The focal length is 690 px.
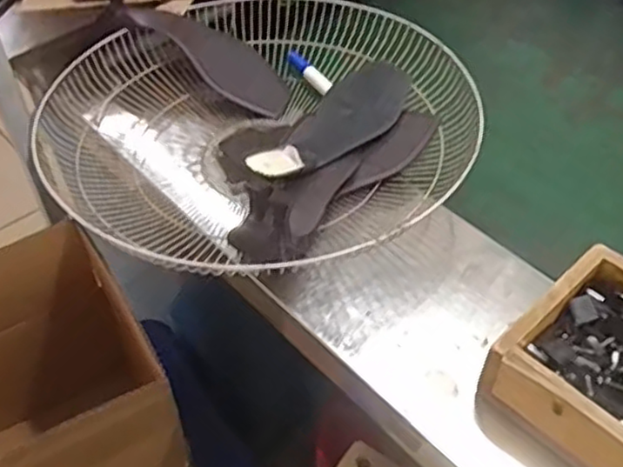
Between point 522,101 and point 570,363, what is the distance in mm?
430

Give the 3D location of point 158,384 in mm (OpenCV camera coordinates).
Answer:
(-161, 157, 716)

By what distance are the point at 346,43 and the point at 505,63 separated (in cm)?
23.7

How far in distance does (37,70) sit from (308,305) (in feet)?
1.578

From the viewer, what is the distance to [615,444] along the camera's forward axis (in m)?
0.469

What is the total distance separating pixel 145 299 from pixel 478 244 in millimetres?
1199

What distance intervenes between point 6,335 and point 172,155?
38.3 centimetres

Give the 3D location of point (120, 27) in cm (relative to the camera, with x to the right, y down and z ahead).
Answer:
(-22.3, -23.9, 78.7)

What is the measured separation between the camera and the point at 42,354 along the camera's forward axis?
99.7 cm

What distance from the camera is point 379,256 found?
0.636 meters

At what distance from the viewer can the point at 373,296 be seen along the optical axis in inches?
24.01

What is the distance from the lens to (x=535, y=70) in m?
0.914

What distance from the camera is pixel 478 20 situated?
3.319ft

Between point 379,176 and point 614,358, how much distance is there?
266 millimetres

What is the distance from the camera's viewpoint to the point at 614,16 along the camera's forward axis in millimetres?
992

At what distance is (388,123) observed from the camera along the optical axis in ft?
2.395

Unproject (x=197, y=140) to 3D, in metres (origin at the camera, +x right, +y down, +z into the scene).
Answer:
(-0.130, -0.105, 0.772)

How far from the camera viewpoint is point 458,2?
1.057m
